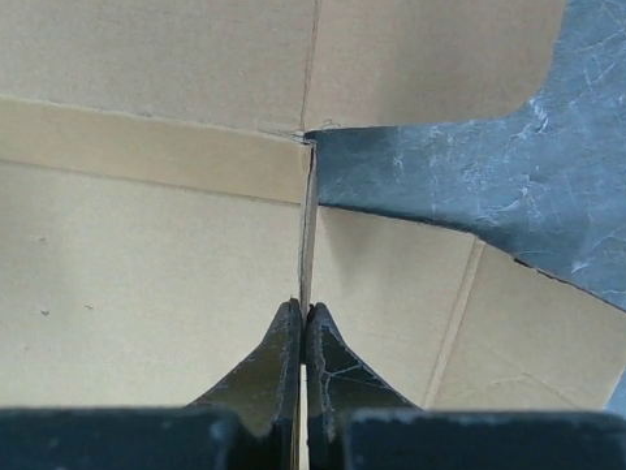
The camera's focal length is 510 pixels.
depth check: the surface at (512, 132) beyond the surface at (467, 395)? No
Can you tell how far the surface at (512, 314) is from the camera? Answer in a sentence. The estimated depth of the surface at (512, 314) from the camera is 18.8 centimeters.
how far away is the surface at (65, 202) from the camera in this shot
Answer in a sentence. The surface at (65, 202) is at a depth of 20.0 centimeters.
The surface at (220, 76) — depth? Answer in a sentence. In camera coordinates, the surface at (220, 76) has a depth of 16.6 centimeters.
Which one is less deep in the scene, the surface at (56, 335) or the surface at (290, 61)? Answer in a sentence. Depth-wise, of the surface at (56, 335) and the surface at (290, 61), the nearer is the surface at (290, 61).
